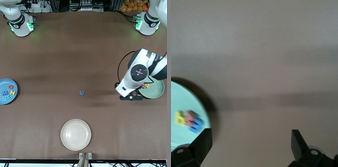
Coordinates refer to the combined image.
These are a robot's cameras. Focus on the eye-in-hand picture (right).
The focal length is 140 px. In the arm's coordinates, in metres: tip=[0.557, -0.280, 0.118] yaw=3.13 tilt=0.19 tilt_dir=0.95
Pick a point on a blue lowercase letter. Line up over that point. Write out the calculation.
Blue lowercase letter: at (197, 124)
Where the gripper would land: (261, 100)
Gap right in the picture ~ -0.147 m
Gap up in the picture ~ -0.059 m
Picture right, in the arm's axes = (cos(yaw), sin(yaw)) = (cos(3.13), sin(3.13)) = (-1.000, 0.012)
Picture up, in the arm's axes = (-sin(yaw), cos(yaw)) = (-0.012, -1.000)
Move = gap right * picture right + gap up * picture up = -0.147 * (-1.000, 0.012) + (-0.059) * (-0.012, -1.000) = (0.148, 0.057) m
New position = tip + move = (0.557, -0.280) + (0.148, 0.057) = (0.705, -0.223) m
Distance to move = sqrt(0.148**2 + 0.057**2) = 0.159 m
Already lined up (within 0.02 m)? 0.159 >= 0.02, so no
